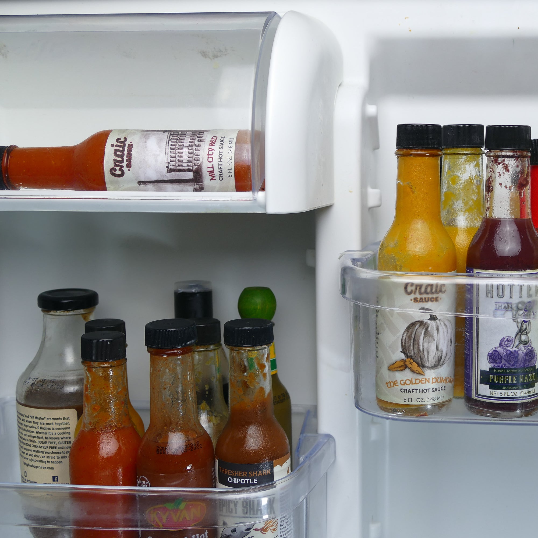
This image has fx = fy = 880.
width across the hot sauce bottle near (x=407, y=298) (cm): 4
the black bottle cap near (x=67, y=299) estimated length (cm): 4
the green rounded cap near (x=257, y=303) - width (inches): 1
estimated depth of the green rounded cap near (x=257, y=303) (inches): 24
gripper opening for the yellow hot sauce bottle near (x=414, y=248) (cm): 4
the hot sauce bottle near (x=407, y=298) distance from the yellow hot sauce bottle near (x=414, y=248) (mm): 38
